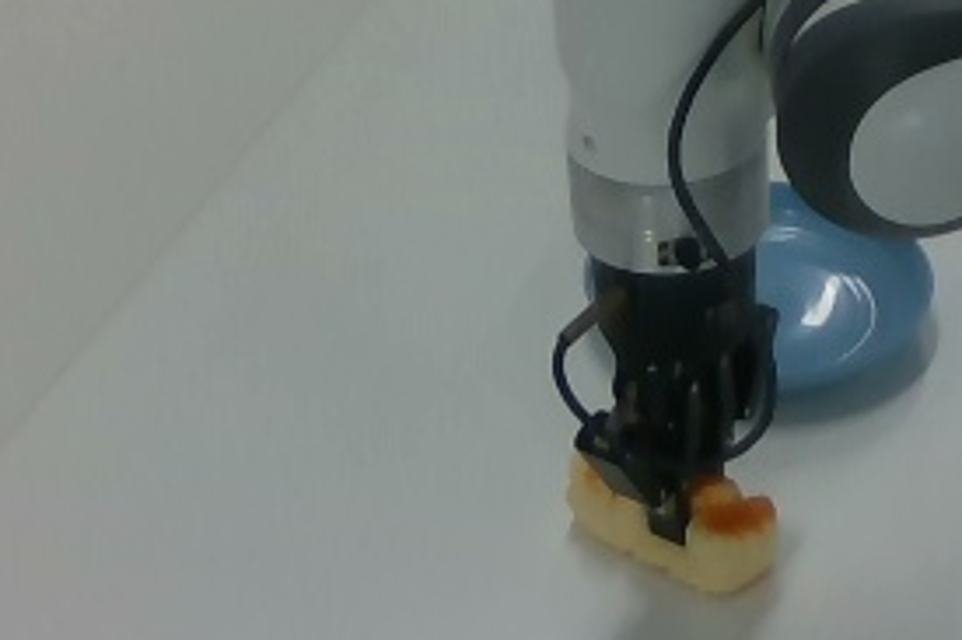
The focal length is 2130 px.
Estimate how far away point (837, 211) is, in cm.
80.3
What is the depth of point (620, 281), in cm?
93.5
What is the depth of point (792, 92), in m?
0.792
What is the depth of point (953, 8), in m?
0.766
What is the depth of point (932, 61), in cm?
76.0
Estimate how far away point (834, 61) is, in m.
0.772
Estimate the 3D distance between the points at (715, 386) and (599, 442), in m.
0.075
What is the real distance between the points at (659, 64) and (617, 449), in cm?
19.3
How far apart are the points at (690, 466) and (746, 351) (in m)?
0.068
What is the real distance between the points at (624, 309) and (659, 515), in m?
0.132
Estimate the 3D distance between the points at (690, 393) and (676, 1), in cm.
21.3
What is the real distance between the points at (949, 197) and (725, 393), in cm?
24.2
